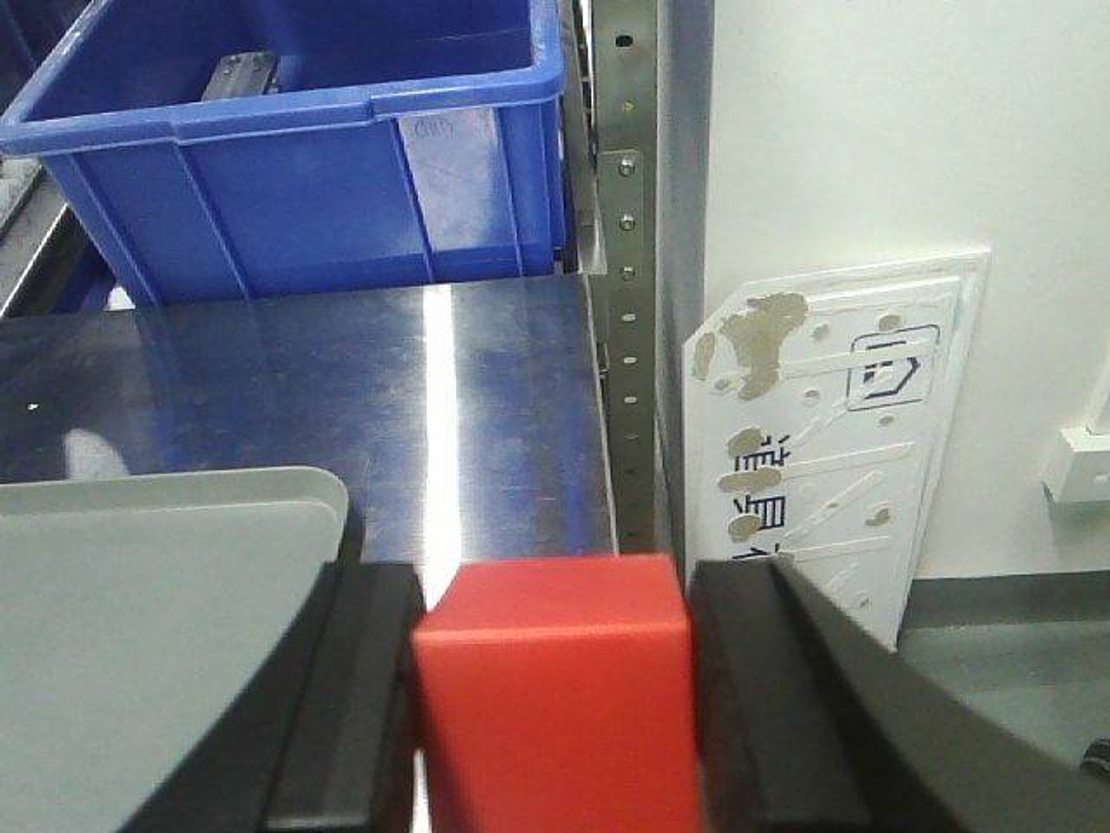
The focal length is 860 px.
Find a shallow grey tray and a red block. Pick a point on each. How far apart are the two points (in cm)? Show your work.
Shallow grey tray: pixel (151, 590), depth ~ 39.0 cm
Red block: pixel (557, 660), depth ~ 9.5 cm
Offset across the image ~ 19.1 cm
Depth offset = 39.0 - 9.5 = 29.5 cm
Total distance = sqrt(offset across the image**2 + depth offset**2) = sqrt(19.1**2 + 29.5**2) = 35.1 cm
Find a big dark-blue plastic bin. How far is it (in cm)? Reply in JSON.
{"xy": [403, 160], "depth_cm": 53.5}
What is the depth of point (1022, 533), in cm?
110.3
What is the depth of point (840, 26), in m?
0.703
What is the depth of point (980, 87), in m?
0.735
